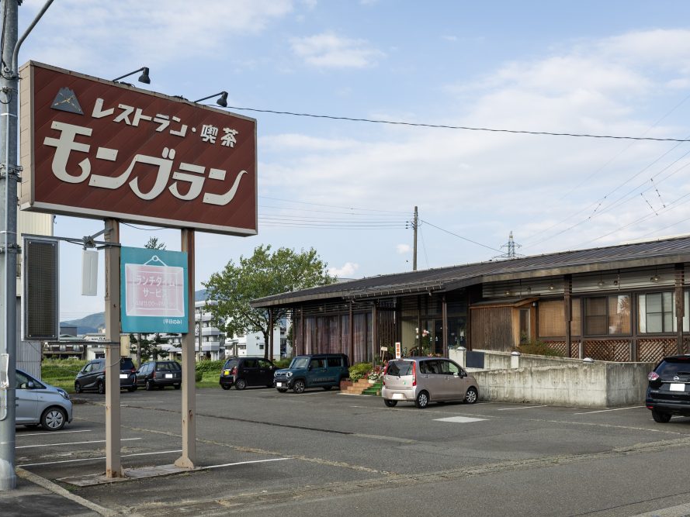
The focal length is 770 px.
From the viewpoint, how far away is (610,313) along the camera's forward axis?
27.1m

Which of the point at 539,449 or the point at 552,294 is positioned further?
the point at 552,294

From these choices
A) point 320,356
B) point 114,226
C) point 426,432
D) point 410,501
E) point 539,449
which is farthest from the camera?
point 320,356

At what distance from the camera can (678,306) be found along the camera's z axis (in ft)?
77.3

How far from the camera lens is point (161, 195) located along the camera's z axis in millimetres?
11830

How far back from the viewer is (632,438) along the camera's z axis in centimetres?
1517

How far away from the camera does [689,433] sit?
51.5 feet

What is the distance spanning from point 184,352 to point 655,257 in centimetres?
1702

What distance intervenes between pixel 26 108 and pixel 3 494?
5140 millimetres

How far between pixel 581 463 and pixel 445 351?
20.5 meters

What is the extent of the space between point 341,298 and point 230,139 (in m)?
26.3

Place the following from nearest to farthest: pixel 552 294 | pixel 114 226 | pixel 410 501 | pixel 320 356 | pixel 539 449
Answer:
pixel 410 501
pixel 114 226
pixel 539 449
pixel 552 294
pixel 320 356

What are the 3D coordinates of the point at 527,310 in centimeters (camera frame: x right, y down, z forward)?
(704, 201, 2953)

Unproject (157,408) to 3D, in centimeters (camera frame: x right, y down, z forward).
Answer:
(-636, 509, 2603)

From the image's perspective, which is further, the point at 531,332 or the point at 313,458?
the point at 531,332

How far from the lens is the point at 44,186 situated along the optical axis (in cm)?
1050

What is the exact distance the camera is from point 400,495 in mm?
9687

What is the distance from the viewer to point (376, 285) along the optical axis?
1575 inches

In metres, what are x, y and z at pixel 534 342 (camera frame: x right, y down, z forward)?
(7.01, 3.11, 28.36)

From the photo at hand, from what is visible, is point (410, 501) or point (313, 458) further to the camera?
point (313, 458)

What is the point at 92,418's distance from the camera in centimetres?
2232

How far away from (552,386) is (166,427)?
11656mm

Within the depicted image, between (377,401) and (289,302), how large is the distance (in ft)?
49.5
